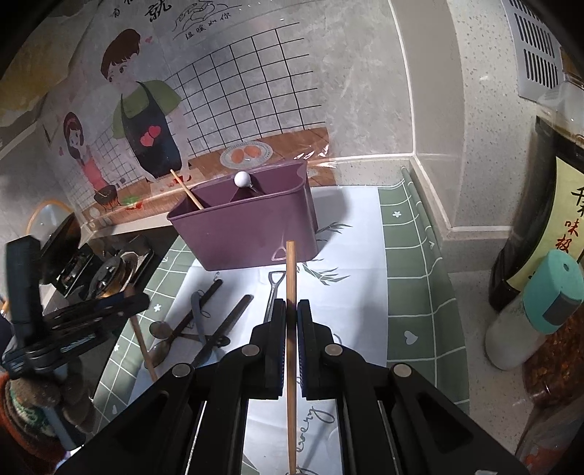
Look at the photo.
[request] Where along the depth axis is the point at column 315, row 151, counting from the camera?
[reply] 37.1 centimetres
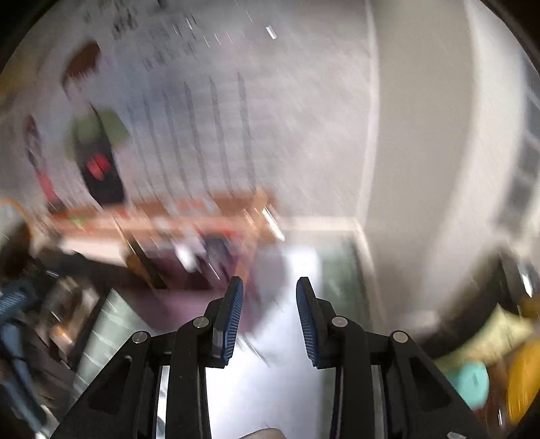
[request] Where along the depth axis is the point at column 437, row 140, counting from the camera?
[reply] 11.4 centimetres
